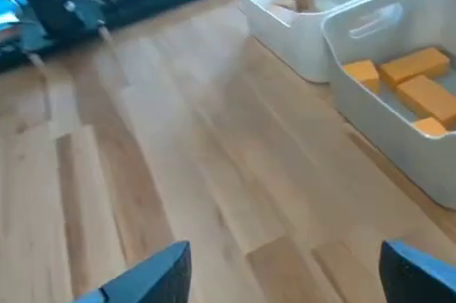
Relative to my fingers, the orange block seen at (425, 96) is on my right.
In the eye-in-hand camera, the up/down gap between the gripper's aim and the orange block seen at (425, 96) is 1.8 centimeters up.
Ignoring sideways offset, the orange block seen at (425, 96) is ahead of the fingertips along the approach axis by 25.0 centimeters.
